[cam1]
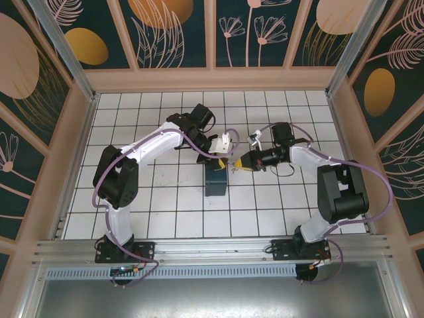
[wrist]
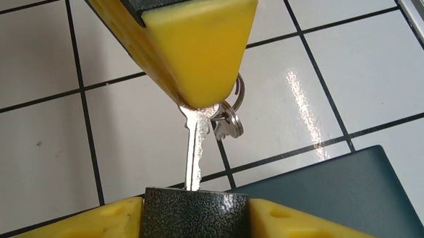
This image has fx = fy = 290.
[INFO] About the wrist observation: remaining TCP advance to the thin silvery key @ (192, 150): 1 cm
